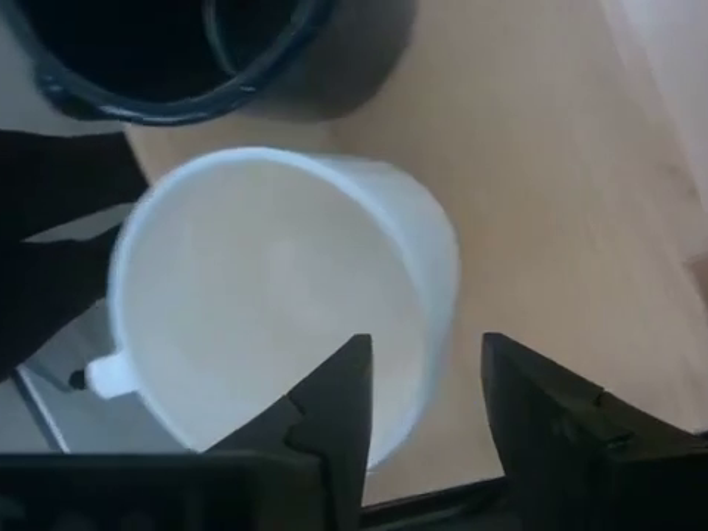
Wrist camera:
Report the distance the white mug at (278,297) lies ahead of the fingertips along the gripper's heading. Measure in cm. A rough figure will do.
4cm

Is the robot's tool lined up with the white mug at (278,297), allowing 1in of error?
No

